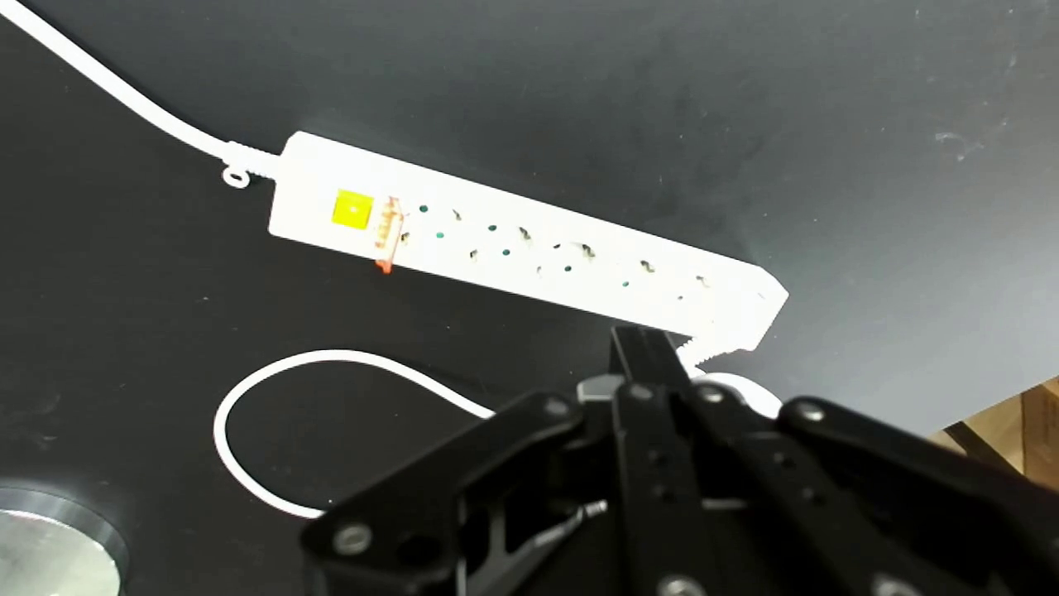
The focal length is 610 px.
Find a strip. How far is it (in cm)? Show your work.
Location: (543, 242)
Opposite edges: (275, 180), (768, 327)
Size in pixels = √((768 − 275)² + (327 − 180)²) = 514 px
Physical size ≈ 32.1 cm
Depth = focal length × physical size / size in pixels = 610 × 32.1 / 514 = 38.1 cm
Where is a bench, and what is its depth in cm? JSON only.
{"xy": [578, 99], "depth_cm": 35.7}
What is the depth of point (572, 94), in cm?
35.5
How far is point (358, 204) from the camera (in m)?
0.332
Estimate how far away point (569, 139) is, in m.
0.368
